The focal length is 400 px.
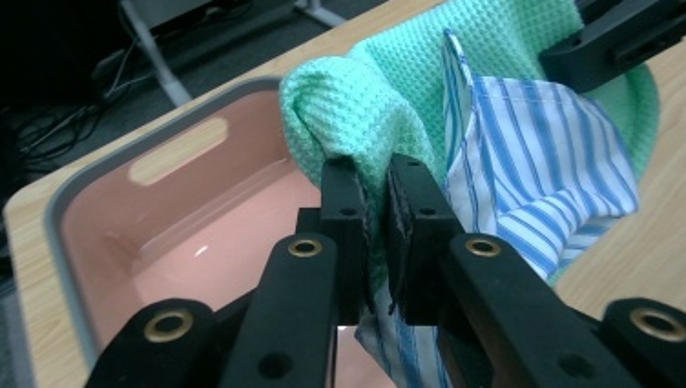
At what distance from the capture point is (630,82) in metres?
0.15

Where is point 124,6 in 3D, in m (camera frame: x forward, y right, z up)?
(1.403, -0.780, 0.671)

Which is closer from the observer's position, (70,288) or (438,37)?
(438,37)

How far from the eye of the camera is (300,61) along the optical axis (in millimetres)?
488

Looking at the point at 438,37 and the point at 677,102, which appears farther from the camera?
the point at 677,102

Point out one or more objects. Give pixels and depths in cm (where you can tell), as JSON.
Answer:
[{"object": "green towel", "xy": [394, 84]}, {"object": "striped cloth", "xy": [540, 157], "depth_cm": 13.3}]

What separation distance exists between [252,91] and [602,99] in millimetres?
247

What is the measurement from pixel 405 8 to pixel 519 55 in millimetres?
453

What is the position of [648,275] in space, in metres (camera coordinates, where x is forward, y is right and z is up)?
(0.264, 0.205, -0.055)

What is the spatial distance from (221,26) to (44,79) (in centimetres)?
84.1

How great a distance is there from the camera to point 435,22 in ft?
0.44

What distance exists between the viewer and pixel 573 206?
0.13 m

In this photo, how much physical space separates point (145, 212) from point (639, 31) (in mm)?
323

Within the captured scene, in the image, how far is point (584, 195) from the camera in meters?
0.14

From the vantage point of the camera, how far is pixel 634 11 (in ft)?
0.41

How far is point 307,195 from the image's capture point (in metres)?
0.34

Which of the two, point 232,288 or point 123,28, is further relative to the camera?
point 123,28

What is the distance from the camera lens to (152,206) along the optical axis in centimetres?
31.6
